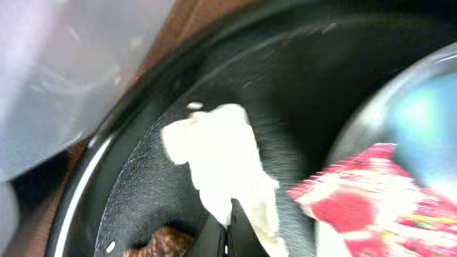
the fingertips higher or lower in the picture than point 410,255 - higher
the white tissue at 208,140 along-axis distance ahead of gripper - 32 millimeters
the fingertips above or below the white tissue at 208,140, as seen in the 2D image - below
